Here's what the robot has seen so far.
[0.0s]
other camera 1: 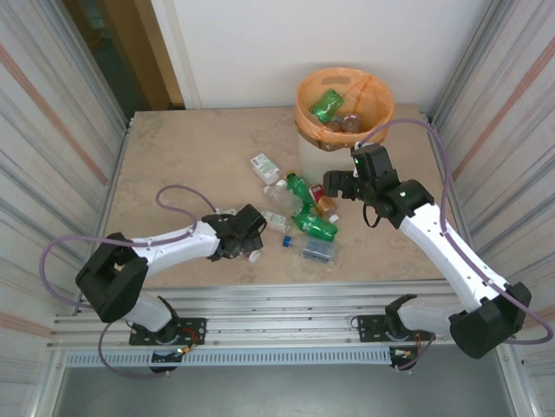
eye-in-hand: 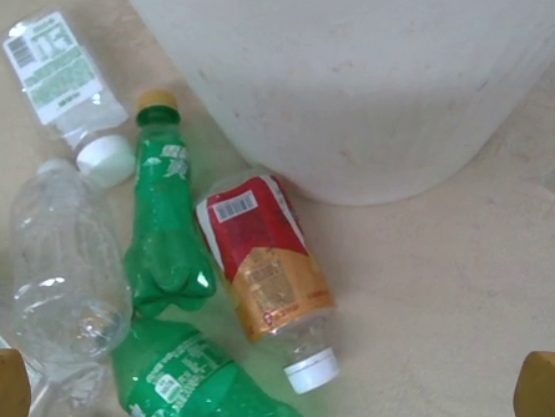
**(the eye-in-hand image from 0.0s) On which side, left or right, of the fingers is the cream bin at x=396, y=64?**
right

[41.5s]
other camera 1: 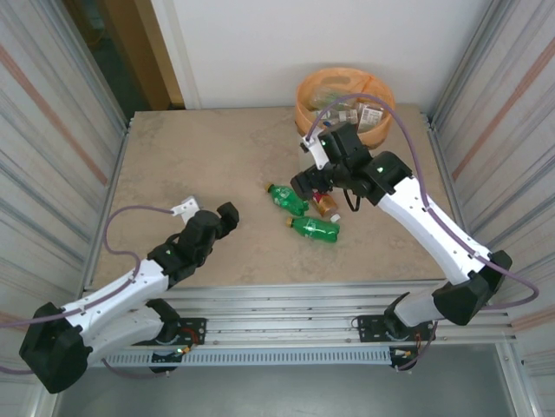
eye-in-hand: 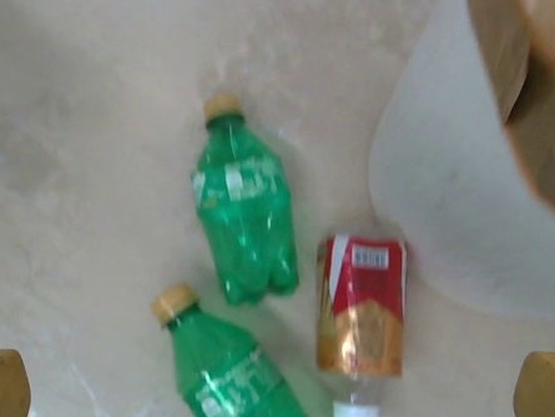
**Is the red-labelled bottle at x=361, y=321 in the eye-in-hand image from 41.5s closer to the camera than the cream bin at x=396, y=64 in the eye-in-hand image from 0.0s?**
No.

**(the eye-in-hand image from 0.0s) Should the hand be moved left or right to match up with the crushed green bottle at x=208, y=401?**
left

